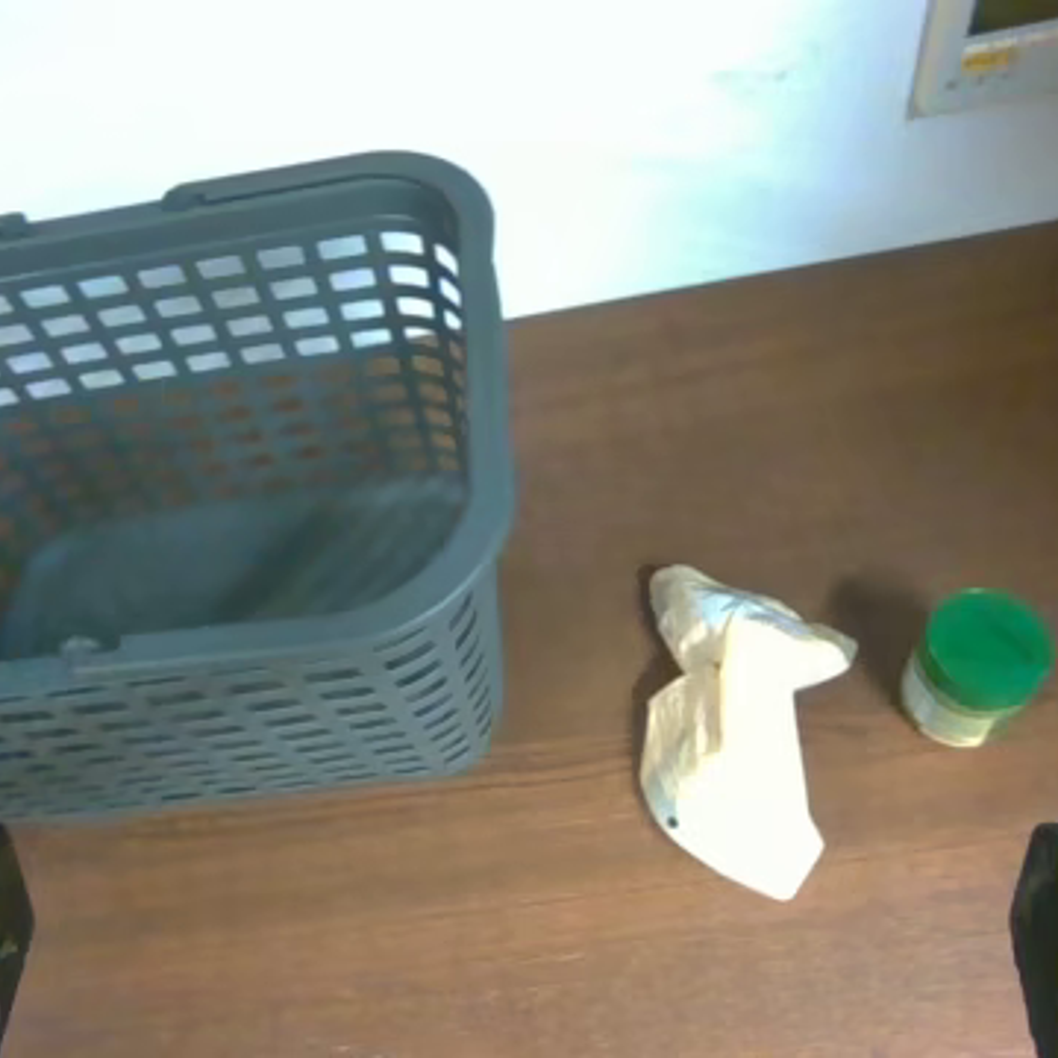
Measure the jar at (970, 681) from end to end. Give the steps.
Actual size: about 9.7 cm
Edge pixels: (940, 742), (1013, 598)
Size in pixels = sqrt((1013 - 940)^2 + (742 - 598)^2) = 161 px
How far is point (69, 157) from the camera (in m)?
0.67
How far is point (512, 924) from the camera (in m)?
0.56
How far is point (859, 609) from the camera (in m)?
0.64
